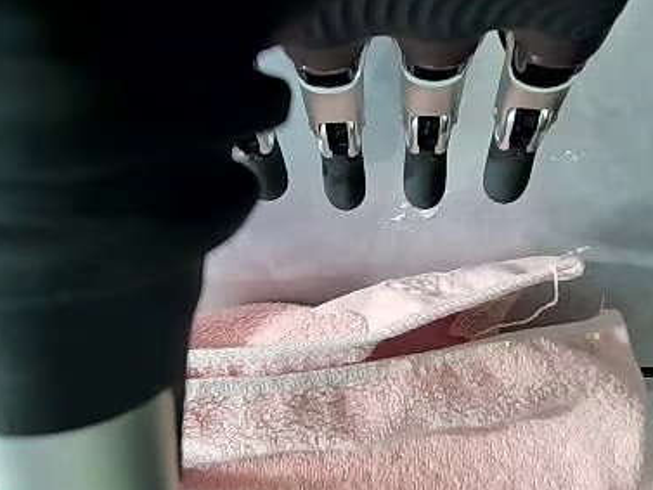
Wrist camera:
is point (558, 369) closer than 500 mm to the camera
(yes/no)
yes
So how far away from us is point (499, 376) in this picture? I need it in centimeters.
Roughly 22.2 cm.
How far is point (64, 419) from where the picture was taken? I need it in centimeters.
Roughly 6.6 cm from the viewpoint.
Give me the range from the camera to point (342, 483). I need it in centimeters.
Maybe 22.3 cm.
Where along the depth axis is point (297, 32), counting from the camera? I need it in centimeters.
7.3 cm or so.
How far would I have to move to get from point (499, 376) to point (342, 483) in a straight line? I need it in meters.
About 0.082 m.
